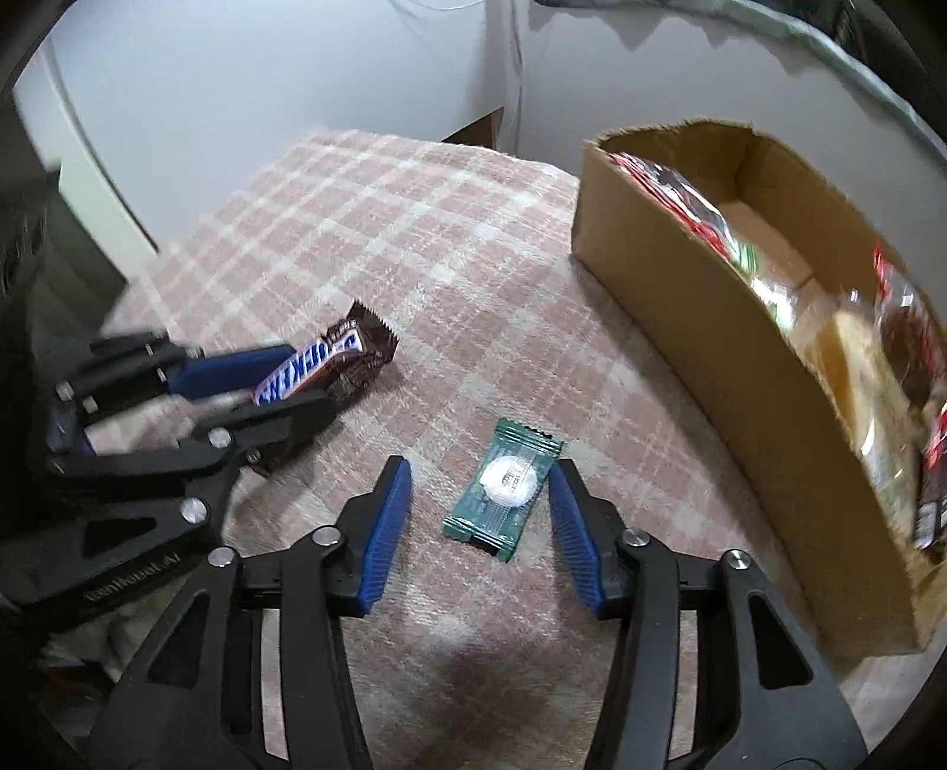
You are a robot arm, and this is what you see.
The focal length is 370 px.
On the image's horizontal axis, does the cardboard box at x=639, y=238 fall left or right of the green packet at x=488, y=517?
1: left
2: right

2

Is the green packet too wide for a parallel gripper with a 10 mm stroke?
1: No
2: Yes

2

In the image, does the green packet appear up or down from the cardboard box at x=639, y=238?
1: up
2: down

2

